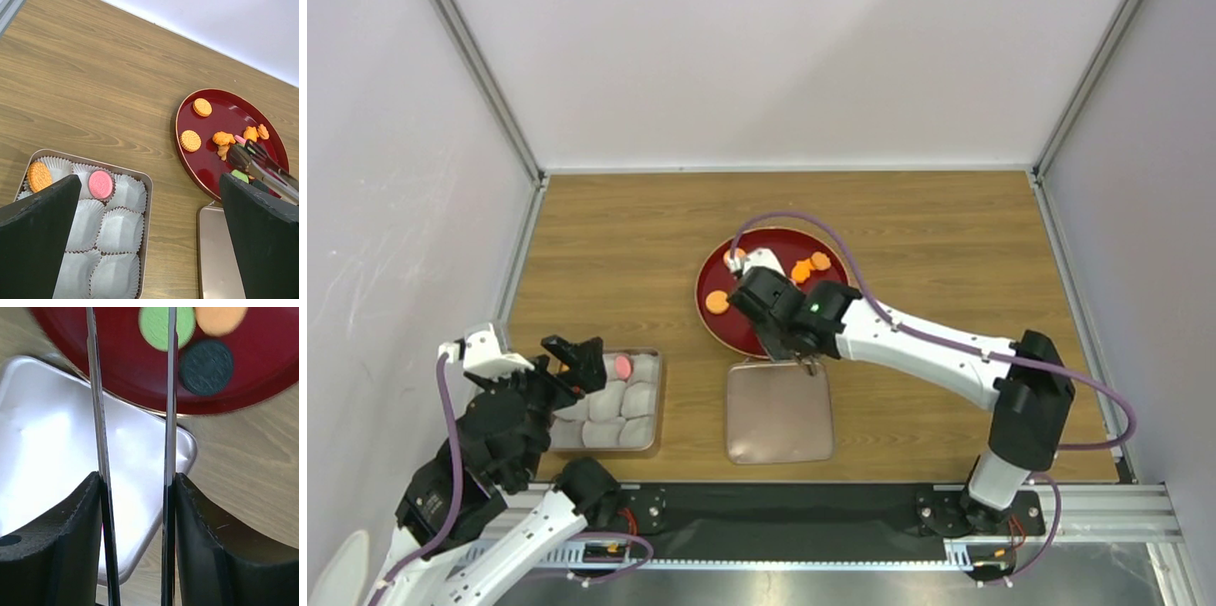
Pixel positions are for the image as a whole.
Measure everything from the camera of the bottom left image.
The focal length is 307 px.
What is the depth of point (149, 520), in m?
0.293
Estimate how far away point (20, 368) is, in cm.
24.0
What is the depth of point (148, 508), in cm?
29.0
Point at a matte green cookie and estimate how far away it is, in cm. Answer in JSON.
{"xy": [165, 319], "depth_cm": 23.3}
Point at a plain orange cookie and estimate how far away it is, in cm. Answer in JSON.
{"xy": [221, 308], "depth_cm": 23.0}
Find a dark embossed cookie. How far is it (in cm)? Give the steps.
Location: (206, 365)
Edges: (205, 339), (205, 395)
Size in pixels = 395 - 339 = 56 px
Physical size ≈ 4.3 cm
Depth = focal length × physical size / size in pixels = 307 × 4.3 / 56 = 23.6 cm
